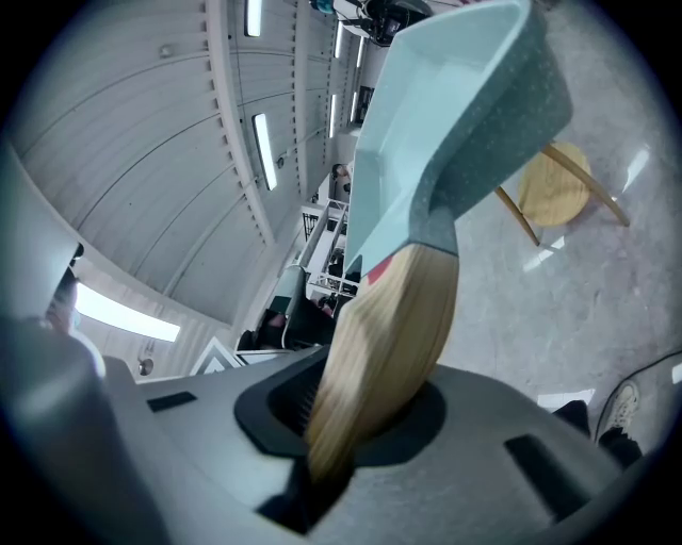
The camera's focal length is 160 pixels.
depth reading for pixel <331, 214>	4.2m
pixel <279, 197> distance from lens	3.4m
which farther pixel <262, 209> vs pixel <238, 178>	pixel <262, 209>
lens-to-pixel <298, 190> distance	4.3m
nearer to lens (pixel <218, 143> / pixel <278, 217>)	pixel <218, 143>
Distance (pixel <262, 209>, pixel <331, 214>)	2.0m
